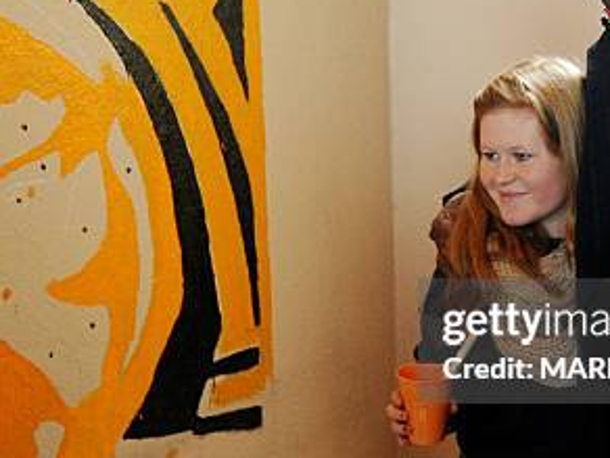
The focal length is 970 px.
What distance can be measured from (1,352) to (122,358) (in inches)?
9.1

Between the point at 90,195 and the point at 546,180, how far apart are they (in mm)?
729

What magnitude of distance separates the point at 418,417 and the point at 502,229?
13.6 inches

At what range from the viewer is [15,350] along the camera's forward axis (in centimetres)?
136

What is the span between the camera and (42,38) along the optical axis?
53.5 inches

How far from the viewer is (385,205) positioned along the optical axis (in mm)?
2299

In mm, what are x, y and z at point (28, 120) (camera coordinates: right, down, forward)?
(-387, -152, 1348)

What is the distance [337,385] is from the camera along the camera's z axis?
6.98 ft

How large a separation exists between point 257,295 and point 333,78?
522 mm

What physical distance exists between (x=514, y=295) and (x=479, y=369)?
142mm

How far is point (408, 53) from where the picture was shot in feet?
7.44

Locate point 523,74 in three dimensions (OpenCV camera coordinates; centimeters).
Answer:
(36, -26, 161)

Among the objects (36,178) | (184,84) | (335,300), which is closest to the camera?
(36,178)

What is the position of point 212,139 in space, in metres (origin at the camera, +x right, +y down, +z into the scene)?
(-0.16, -0.16, 1.69)

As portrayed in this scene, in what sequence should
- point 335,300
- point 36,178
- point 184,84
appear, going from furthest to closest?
1. point 335,300
2. point 184,84
3. point 36,178

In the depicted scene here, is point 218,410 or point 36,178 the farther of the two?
point 218,410

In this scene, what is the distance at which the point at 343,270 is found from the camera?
7.02 ft

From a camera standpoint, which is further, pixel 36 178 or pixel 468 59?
pixel 468 59

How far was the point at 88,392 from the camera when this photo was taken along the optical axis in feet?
4.84

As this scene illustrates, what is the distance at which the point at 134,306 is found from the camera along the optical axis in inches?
60.9

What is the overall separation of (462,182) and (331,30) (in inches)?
19.2

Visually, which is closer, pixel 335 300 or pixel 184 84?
pixel 184 84

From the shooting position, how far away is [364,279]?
7.29 ft
